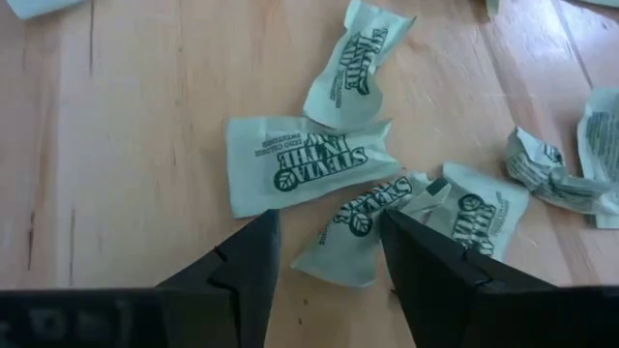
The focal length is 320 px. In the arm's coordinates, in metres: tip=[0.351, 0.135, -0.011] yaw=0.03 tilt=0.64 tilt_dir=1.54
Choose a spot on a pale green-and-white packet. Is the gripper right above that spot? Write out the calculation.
Pale green-and-white packet: at (295, 159)
Where the gripper would land: (338, 226)
Gap right in the image ≈ -0.014 m
Gap up in the image ≈ 0.022 m
Image right, in the arm's axes = (cos(yaw), sin(yaw)) = (cos(0.03), sin(0.03)) = (1.000, 0.030)
Image up, in the arm's axes = (-sin(yaw), cos(yaw)) = (-0.030, 1.000)
Move = gap right × image right + gap up × image up = -0.014 × (1.000, 0.030) + 0.022 × (-0.030, 1.000) = (-0.015, 0.022) m
Target = tip + move = (0.351, 0.135) + (-0.015, 0.022) = (0.336, 0.157) m
Distance to move = √((-0.015)² + 0.022²) = 0.027 m
Lined up (within 0.02 m)? 0.027 ≥ 0.02, so no
